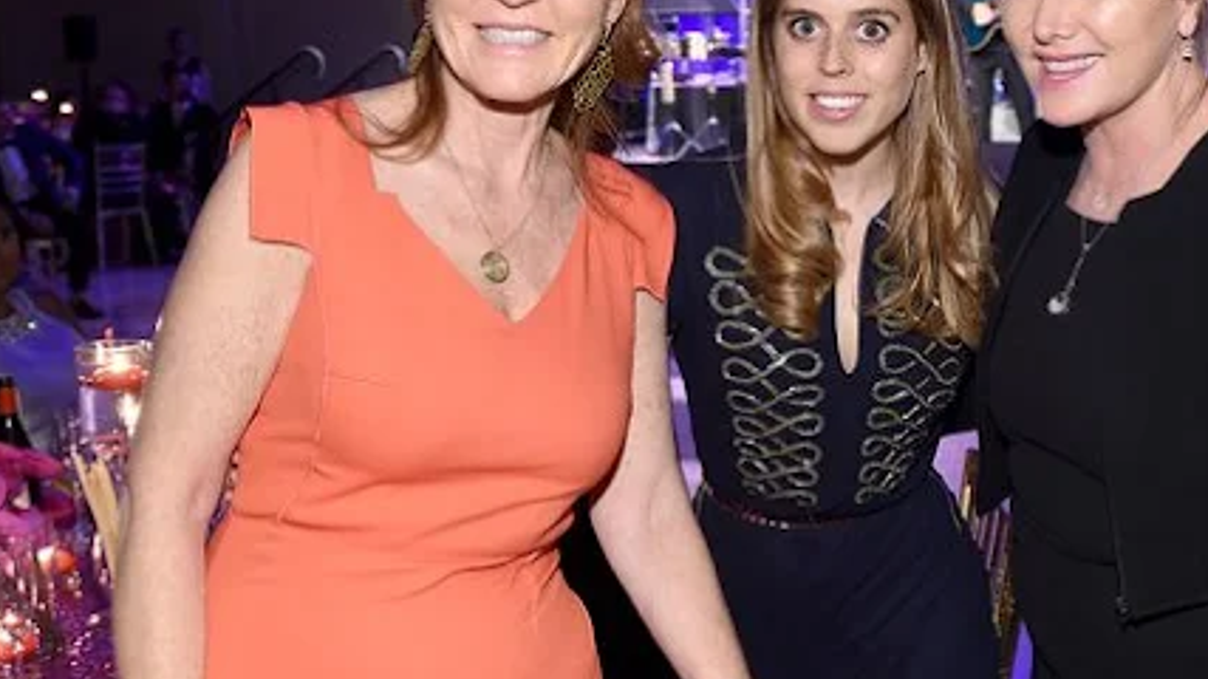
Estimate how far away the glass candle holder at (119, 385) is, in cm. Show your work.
Endpoints: (114, 337), (114, 443)
Physical size: about 14.5 cm
Size in pixels = 443 - 337 = 106 px
Focal length: about 1830 px
Distance from the camera = focal length * physical size / size in pixels = 1830 * 14.5 / 106 = 250.3 cm
